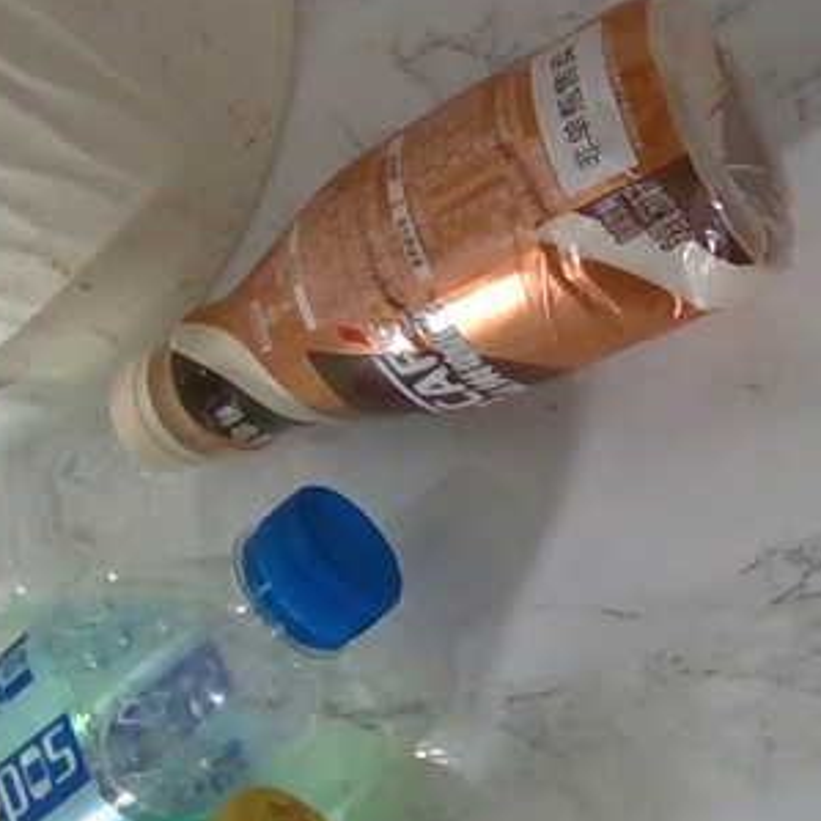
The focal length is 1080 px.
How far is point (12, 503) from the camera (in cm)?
25.2
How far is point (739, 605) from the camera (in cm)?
21.4
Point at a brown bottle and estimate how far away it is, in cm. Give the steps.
Pixel: (476, 229)
Endpoints: (368, 148), (504, 393)
Size in pixels = √((504 - 368)² + (393 - 148)²) = 280 px
Real size ≈ 5.4 cm
Depth = focal length × real size / size in pixels = 1080 × 5.4 / 280 = 20.8 cm
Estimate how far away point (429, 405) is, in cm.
22.1
